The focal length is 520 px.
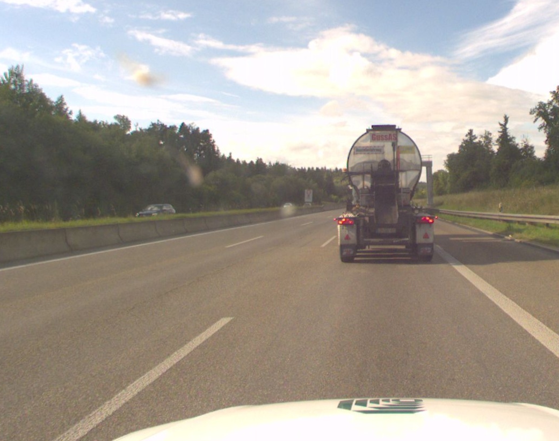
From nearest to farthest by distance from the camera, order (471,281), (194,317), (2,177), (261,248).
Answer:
(194,317), (471,281), (261,248), (2,177)

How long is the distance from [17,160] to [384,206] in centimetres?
4550

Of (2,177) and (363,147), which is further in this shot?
(2,177)

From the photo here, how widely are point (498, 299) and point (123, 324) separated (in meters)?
5.37

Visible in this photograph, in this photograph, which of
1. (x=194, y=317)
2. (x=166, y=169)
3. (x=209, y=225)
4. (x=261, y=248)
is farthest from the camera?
(x=166, y=169)

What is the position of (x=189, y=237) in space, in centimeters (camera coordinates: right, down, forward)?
(-388, 77, 2534)

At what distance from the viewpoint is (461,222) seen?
109ft

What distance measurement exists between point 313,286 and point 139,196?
67.8m

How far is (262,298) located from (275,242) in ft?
40.3

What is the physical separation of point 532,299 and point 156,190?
7338cm

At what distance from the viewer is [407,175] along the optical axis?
13375 mm

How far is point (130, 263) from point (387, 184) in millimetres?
7180

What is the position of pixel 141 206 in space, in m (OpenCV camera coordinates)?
(-17.45, -1.95, 74.03)

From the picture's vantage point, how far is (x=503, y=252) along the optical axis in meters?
14.4

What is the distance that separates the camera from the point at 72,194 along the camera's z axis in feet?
196

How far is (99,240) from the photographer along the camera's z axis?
20999 millimetres

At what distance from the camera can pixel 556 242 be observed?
16074 millimetres

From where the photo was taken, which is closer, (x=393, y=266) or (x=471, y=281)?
(x=471, y=281)

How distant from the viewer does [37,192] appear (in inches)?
2159

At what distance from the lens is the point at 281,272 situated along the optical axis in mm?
11748

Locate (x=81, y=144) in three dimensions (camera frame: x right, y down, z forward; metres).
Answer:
(-20.93, -8.40, 62.22)

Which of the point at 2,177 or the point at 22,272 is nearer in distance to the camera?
the point at 22,272

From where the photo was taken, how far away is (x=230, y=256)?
16057mm
